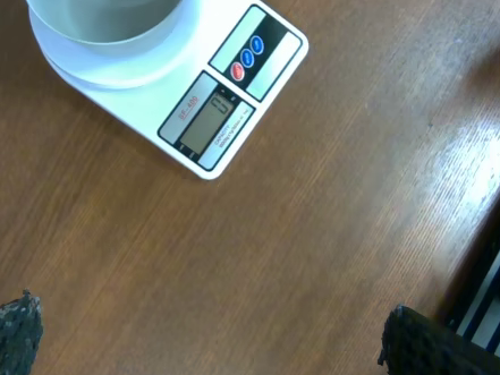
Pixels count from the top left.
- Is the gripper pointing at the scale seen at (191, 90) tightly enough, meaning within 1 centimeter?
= no
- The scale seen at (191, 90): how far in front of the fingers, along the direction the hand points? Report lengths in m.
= 0.242
